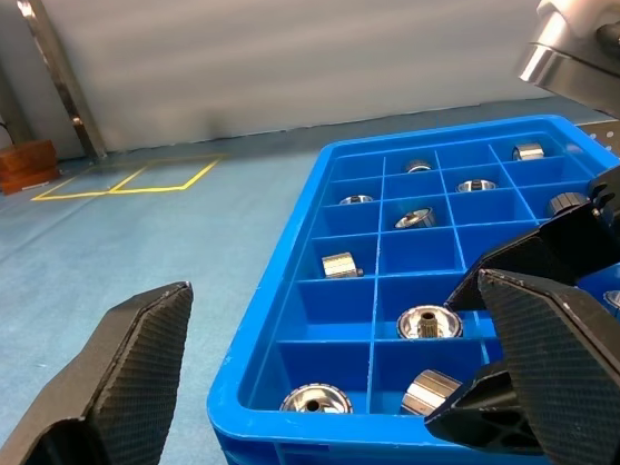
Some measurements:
The spot at x=420, y=208 and the spot at x=36, y=102: how much farther off is the second one in inches? Reply in plain English. Answer: It's 19.8 inches deeper.
Please report how much more distance separates the camera from the metal rollers located at x=430, y=322 than from the spot at x=600, y=464. Report lengths in inches. Reply in plain English. Answer: Something like 6.1 inches.
how far away is the spot at x=362, y=435 from the camera in this shot
Report lengths in inches. Reply in plain English. Answer: Approximately 5.9 inches.
Find the distance between the spot at x=446, y=155 and the camera. Report lengths in inches. Reply in plain English. Answer: Looks like 16.3 inches.
For this image, is the spot at x=219, y=247 less than 37 inches away from the camera? Return a boolean. Answer: true
From this vantage point, how far off is the spot at x=346, y=448 in inches? Reply in plain English. Answer: Maybe 5.9 inches.
